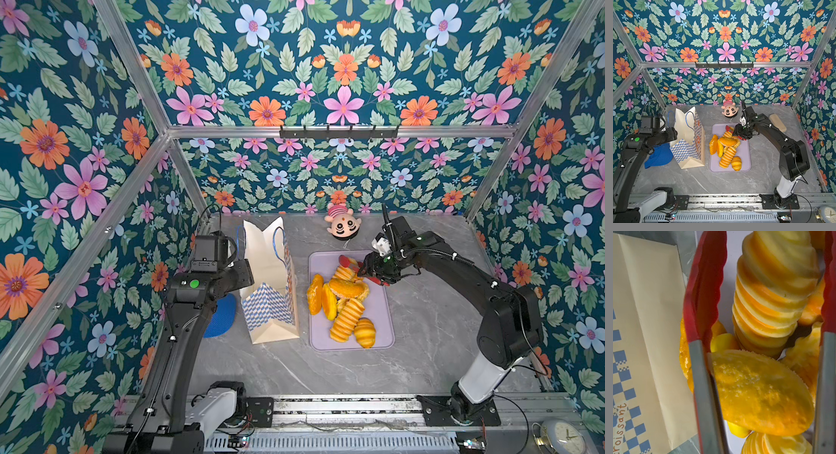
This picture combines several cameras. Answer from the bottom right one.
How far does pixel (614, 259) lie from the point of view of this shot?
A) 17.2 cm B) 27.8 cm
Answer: B) 27.8 cm
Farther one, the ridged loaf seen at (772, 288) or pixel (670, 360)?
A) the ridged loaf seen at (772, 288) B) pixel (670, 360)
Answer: B) pixel (670, 360)
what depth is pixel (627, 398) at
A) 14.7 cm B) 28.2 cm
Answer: B) 28.2 cm
